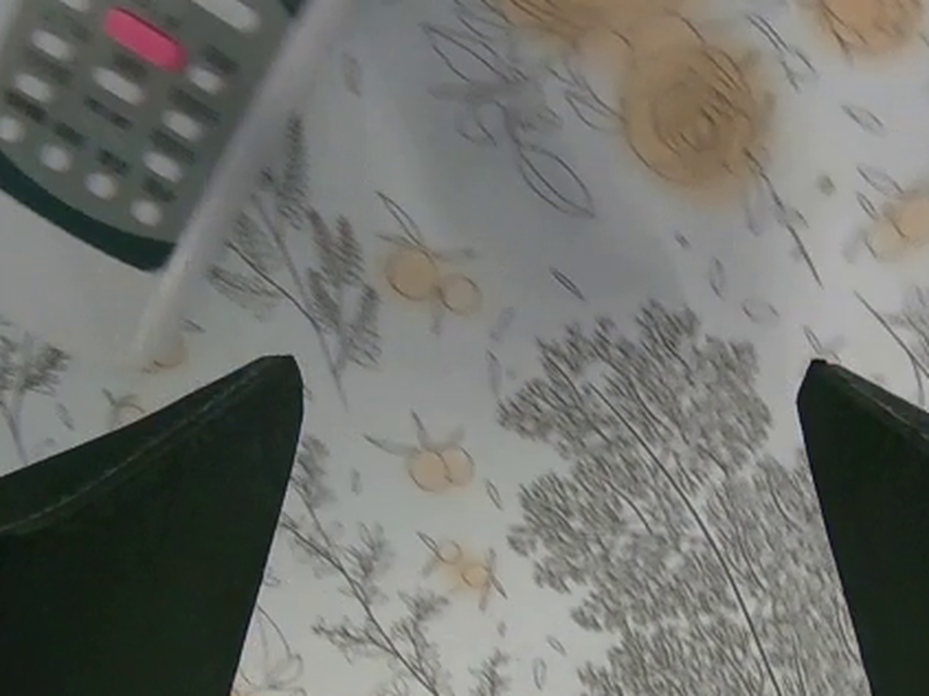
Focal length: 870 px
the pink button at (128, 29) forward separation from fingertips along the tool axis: 5 centimetres
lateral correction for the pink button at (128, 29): 8 centimetres to the left
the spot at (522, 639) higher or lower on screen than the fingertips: lower
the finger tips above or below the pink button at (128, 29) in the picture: below
